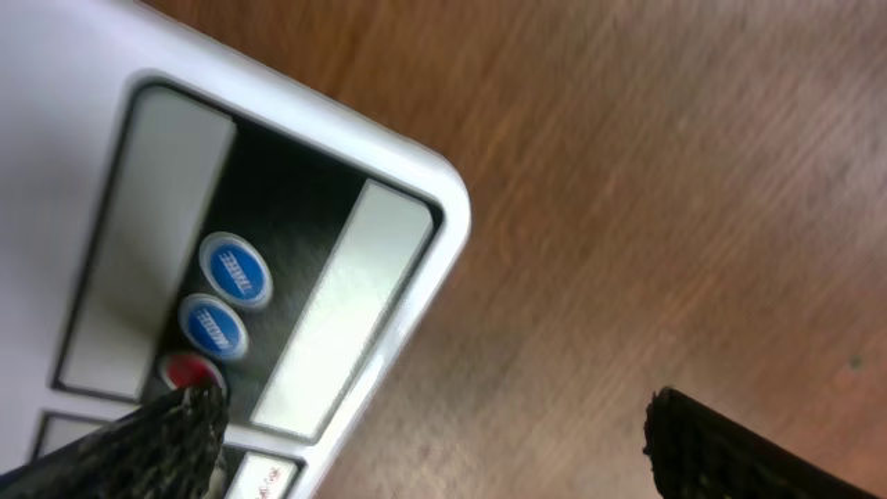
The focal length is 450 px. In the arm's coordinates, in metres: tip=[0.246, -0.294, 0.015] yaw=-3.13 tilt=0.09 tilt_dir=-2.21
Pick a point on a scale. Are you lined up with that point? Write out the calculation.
Scale: pixel (236, 229)
Spot straight below the gripper: (436, 343)
Error right in the picture ~ -0.037 m
Error up in the picture ~ 0.039 m
Picture right, in the arm's axes = (cos(yaw), sin(yaw)) = (cos(-3.13), sin(-3.13)) = (-1.000, -0.012)
Picture up, in the arm's axes = (-sin(yaw), cos(yaw)) = (0.012, -1.000)
Move = error right * picture right + error up * picture up = -0.037 * (-1.000, -0.012) + 0.039 * (0.012, -1.000) = (0.037, -0.039) m
New position = tip + move = (0.246, -0.294) + (0.037, -0.039) = (0.283, -0.333) m
Length of the move = sqrt(0.037**2 + (-0.039)**2) = 0.054 m
Lined up (within 0.02 m)? 0.054 >= 0.02, so no
